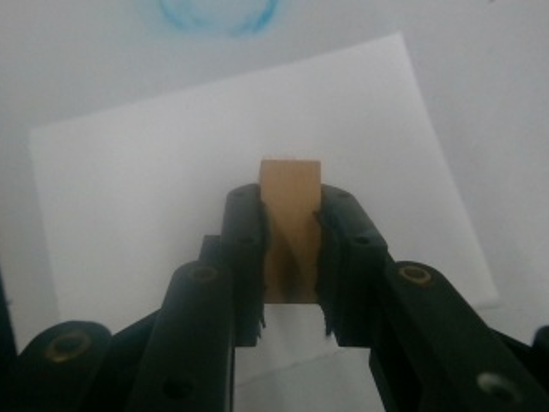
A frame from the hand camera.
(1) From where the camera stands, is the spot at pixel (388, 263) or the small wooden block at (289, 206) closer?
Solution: the spot at pixel (388, 263)
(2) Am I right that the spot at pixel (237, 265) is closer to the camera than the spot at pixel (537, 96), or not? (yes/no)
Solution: yes
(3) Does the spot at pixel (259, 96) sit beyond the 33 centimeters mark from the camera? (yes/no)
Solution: no
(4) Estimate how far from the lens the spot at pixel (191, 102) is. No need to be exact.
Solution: 14 centimeters
